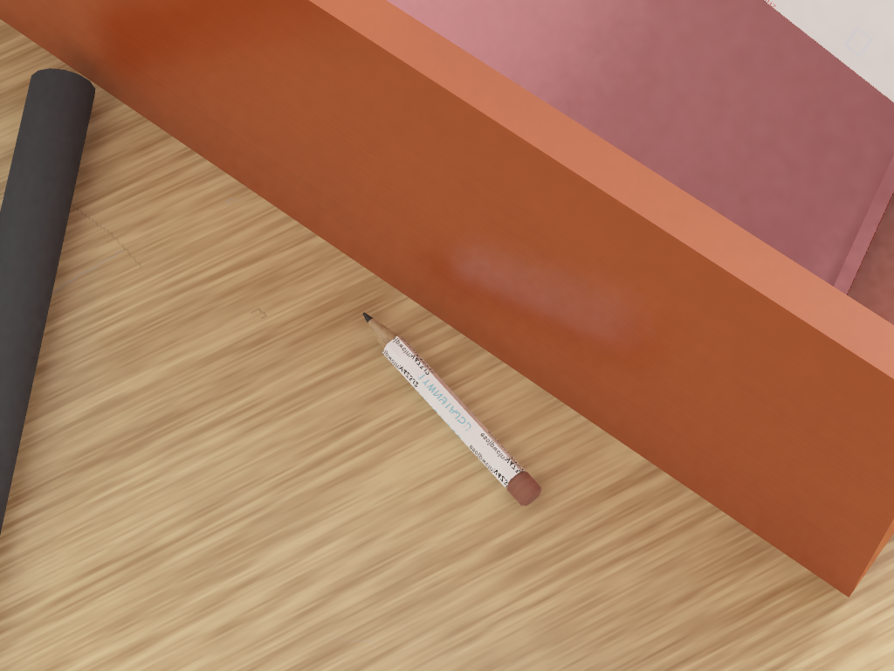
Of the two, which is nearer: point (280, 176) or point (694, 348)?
point (694, 348)

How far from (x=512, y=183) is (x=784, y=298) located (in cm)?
9.7

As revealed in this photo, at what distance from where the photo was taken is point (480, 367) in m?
0.774

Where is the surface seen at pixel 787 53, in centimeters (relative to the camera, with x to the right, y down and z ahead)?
(13.1, -10.9, 82.0)

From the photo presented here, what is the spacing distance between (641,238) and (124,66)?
0.253 meters

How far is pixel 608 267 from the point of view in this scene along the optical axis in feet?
2.135

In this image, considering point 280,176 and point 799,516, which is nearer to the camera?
point 799,516

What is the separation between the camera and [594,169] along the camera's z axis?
614 millimetres

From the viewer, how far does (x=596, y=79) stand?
81.6 centimetres

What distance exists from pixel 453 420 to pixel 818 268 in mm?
147

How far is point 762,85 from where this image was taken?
81.4cm

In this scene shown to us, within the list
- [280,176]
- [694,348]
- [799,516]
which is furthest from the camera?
[280,176]

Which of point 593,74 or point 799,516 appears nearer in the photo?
point 799,516

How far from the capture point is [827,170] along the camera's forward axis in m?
0.799

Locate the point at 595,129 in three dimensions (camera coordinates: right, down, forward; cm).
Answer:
(5.7, -7.8, 80.7)

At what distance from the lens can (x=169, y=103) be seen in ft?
2.582

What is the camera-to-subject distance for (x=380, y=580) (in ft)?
2.433

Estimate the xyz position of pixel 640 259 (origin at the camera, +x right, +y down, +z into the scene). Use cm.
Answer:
(5.7, -2.3, 63.1)

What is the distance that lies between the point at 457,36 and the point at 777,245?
0.149 meters

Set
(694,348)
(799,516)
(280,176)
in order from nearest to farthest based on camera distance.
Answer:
(694,348)
(799,516)
(280,176)

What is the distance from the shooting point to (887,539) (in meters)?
0.727

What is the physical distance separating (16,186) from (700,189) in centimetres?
25.4

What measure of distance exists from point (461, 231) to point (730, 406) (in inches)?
4.19
